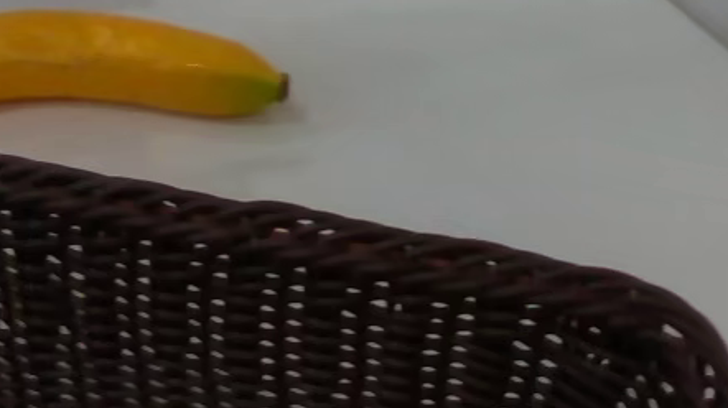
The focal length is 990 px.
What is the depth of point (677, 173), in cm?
44.5
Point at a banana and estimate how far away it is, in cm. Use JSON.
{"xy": [98, 63], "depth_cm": 45.4}
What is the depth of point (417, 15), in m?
0.537
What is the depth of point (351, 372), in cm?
28.0
